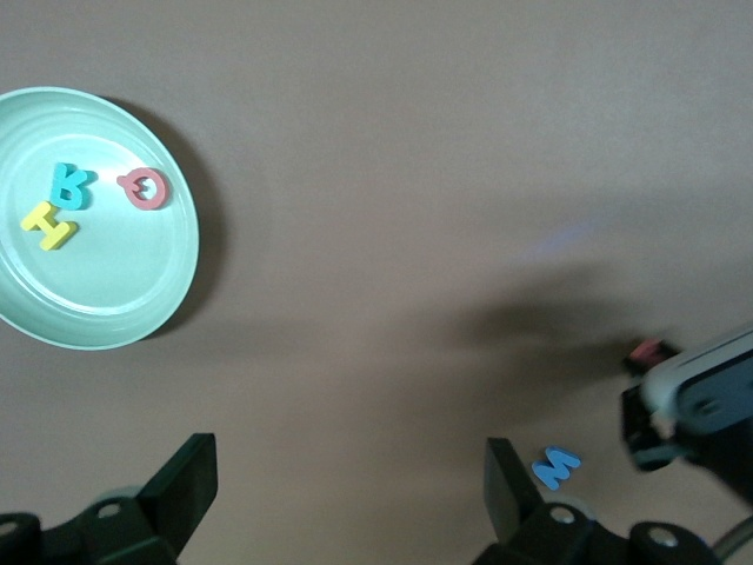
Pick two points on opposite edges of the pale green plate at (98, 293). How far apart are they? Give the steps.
True size: about 19.2 cm
Edges: (99, 98), (99, 349)
Apparent size = 349 - 98 = 251 px
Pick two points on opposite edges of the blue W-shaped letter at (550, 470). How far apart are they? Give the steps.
True size: about 3.7 cm
Edges: (541, 481), (568, 451)
Apparent size = sqrt((568 - 541)^2 + (481 - 451)^2) = 40 px
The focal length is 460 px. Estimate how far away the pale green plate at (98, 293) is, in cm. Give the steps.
Distance = focal length * true size / apparent size = 460 * 19.2 / 251 = 35.2 cm
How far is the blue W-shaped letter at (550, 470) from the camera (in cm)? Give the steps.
Distance = focal length * true size / apparent size = 460 * 3.7 / 40 = 42.5 cm
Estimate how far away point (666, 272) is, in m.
0.37
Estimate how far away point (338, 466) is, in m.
0.42
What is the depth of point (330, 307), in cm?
38.3
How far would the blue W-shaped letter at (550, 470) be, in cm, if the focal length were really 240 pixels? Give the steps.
Distance = focal length * true size / apparent size = 240 * 3.7 / 40 = 22.2 cm
